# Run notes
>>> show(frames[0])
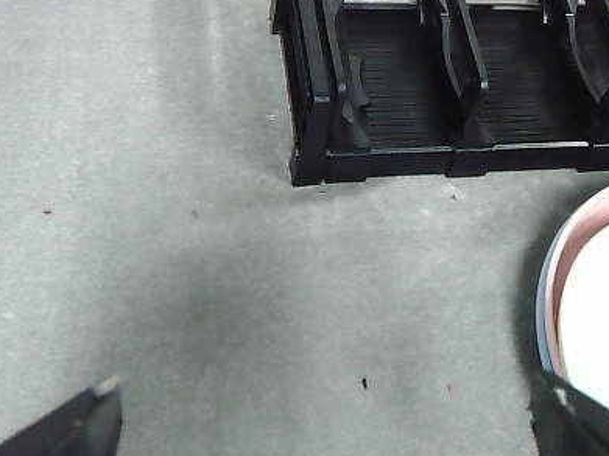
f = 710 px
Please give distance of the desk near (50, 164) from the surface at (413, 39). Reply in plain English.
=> It's about 8.8 inches.
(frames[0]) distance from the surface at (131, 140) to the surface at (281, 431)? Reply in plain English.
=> The distance is about 6.8 inches.
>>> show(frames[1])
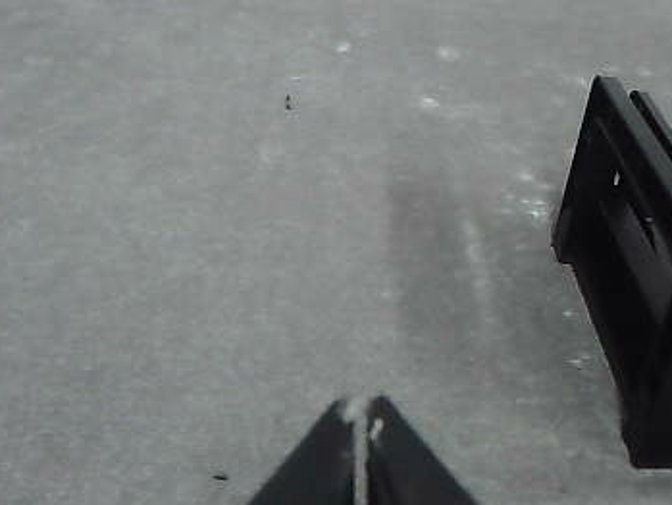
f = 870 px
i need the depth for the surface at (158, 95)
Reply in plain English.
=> 18.1 inches, roughly.
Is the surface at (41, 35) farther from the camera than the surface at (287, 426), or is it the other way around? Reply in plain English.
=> I'd go with the surface at (41, 35).
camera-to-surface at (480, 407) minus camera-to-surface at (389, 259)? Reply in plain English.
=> Close to -2.5 inches.
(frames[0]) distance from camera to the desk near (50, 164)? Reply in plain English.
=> I'd say 14.7 inches.
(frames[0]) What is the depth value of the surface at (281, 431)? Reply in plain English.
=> About 12.9 inches from the camera.
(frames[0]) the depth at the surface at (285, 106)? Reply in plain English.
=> Roughly 16.1 inches from the viewpoint.
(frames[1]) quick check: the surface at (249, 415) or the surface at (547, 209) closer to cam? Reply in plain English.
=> The surface at (249, 415) is closer to the camera.
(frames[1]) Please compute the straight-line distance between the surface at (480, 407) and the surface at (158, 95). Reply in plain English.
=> Close to 10.2 inches.
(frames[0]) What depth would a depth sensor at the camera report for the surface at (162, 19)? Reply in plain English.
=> It's about 16.7 inches away.
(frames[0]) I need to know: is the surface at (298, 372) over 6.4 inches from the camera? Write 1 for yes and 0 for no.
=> 1
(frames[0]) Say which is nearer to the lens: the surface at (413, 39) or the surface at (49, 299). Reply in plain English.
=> That's the surface at (49, 299).
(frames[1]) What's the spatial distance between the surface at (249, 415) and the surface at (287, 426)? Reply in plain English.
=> Around 0.5 inches, point to point.
